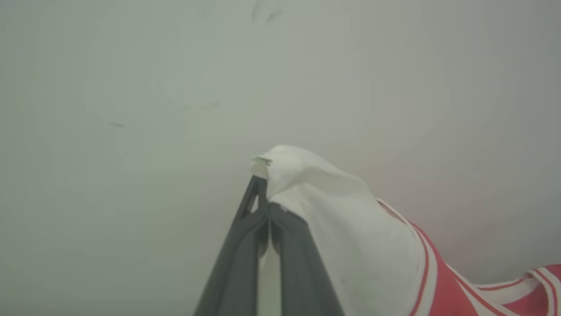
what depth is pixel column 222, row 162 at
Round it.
I'd say 22 centimetres.
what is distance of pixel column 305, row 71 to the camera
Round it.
Around 20 centimetres.
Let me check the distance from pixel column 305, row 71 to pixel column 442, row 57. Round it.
They're about 11 centimetres apart.
